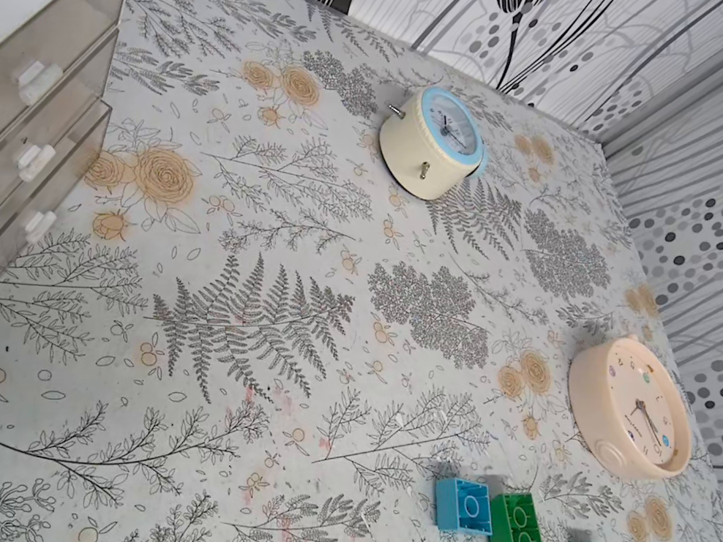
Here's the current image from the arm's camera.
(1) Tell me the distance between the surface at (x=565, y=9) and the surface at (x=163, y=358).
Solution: About 60.5 cm.
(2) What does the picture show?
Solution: A tabletop with a plant and flower print holds two small clocks, a blue and a green toy block, and part of a drawer unit, with patterned walls behind.
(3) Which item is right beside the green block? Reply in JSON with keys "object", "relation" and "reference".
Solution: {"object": "blue block", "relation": "next to", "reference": "green block"}
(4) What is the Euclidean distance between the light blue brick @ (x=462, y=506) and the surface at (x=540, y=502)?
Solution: About 11.4 cm.
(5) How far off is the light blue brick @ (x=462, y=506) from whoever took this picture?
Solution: About 34.7 cm.
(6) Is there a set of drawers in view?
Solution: Yes, part of a small set of drawers is visible at the left.
